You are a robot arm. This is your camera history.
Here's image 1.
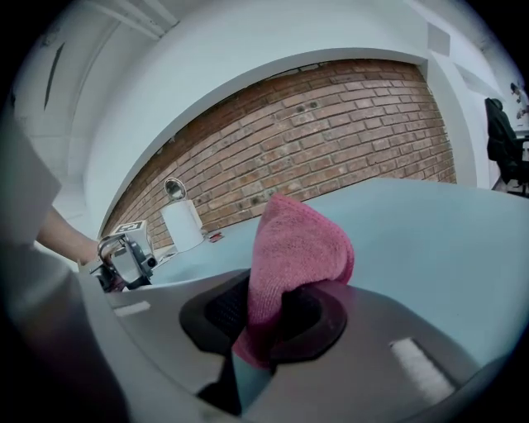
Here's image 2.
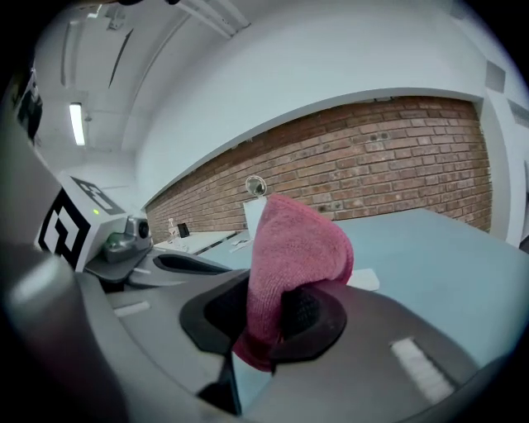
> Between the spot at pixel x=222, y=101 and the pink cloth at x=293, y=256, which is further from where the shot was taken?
spot at pixel x=222, y=101
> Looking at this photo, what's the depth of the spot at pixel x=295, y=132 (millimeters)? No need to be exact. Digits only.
704
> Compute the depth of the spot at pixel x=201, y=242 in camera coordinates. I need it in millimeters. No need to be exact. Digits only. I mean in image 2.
875
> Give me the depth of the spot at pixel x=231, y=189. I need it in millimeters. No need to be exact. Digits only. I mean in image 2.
996
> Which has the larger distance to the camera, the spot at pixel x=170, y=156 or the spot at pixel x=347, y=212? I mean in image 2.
spot at pixel x=170, y=156
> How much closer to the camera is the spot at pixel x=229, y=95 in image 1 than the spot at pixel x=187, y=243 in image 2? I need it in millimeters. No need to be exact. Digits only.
412
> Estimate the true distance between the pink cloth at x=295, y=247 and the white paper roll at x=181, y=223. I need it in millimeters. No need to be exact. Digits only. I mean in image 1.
558
